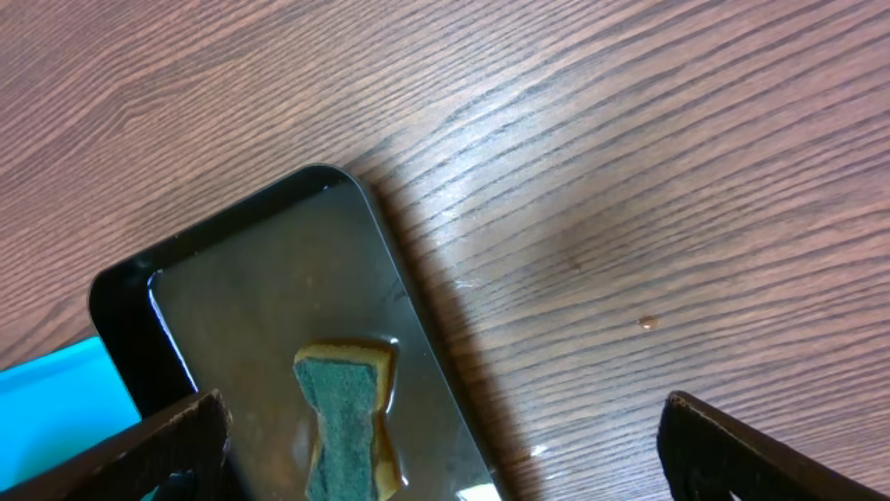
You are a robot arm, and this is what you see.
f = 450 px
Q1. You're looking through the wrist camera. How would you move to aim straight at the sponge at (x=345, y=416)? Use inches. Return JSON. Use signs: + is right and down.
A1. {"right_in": -2.1, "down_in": 4.7}

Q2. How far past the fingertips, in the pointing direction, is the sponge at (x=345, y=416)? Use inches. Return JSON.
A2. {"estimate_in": 4.7}

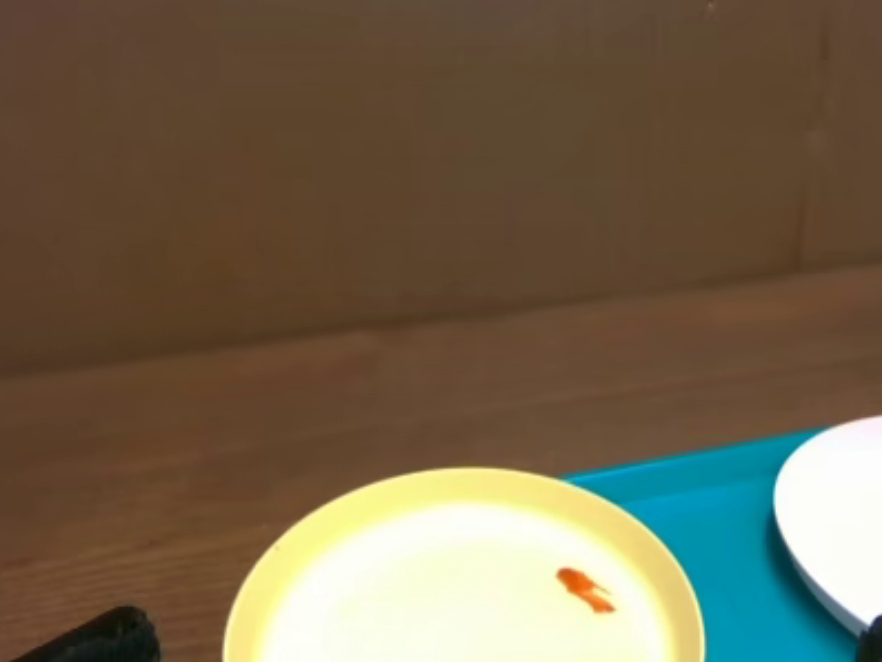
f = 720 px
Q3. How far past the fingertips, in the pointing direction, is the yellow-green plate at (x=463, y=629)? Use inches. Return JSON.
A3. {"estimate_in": 6.3}

